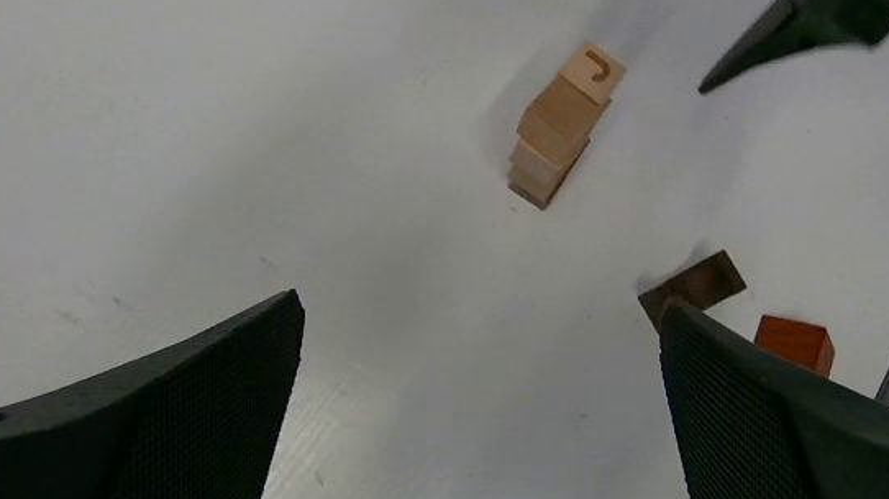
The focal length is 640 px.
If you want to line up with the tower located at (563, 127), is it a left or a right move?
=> right
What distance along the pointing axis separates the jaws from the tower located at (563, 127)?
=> 184 millimeters
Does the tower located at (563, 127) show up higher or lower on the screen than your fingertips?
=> higher
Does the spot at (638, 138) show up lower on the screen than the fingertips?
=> no
